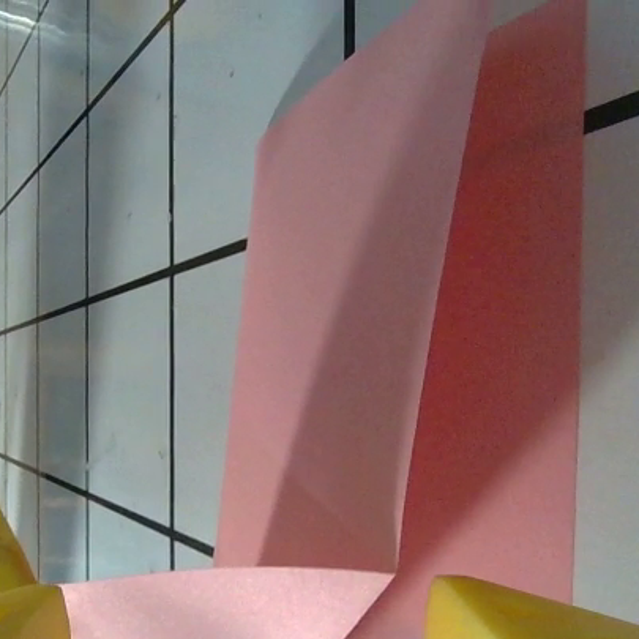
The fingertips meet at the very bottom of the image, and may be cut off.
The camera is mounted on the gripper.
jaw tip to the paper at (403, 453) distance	5.8cm.
